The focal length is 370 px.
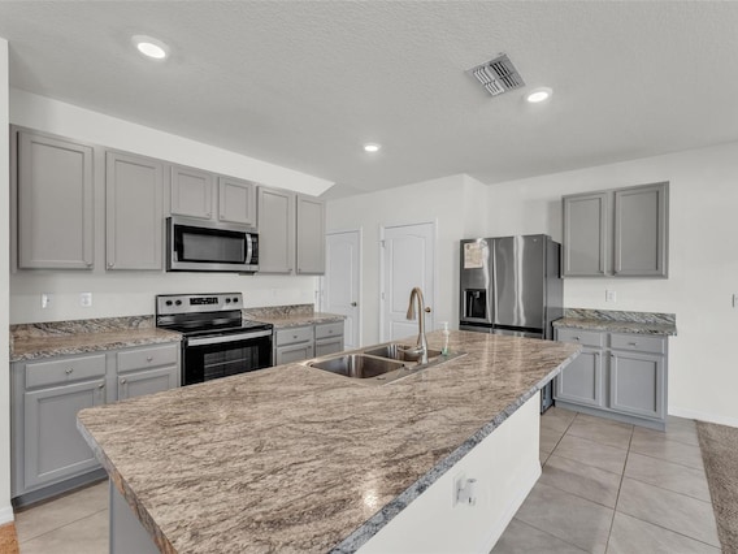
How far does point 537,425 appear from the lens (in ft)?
7.57

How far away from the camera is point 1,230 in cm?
204

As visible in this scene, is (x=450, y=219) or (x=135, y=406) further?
(x=450, y=219)

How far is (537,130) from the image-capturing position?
2.96m

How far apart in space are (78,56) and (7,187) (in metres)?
0.83

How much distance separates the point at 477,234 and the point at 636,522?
317 cm

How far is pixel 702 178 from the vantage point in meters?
3.27

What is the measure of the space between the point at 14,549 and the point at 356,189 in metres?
4.31

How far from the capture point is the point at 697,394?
329 centimetres

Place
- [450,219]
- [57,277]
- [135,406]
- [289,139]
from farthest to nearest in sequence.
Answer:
[450,219], [289,139], [57,277], [135,406]

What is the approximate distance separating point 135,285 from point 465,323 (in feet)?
10.3

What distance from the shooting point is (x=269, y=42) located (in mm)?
1986

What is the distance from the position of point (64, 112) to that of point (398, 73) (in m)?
2.43

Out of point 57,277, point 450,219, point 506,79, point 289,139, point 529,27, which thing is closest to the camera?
point 529,27

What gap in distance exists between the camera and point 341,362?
1821 millimetres

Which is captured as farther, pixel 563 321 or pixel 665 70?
pixel 563 321

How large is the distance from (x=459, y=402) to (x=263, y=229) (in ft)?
9.52

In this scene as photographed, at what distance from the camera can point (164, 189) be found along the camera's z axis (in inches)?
117

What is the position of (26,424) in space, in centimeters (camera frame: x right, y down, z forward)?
(-189, 82, 214)

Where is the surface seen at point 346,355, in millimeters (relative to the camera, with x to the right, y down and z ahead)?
(-110, 391, 1851)

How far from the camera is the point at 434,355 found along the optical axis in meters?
1.95

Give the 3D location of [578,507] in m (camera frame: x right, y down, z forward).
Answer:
(1.21, 1.33, 2.08)

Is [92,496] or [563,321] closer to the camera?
[92,496]
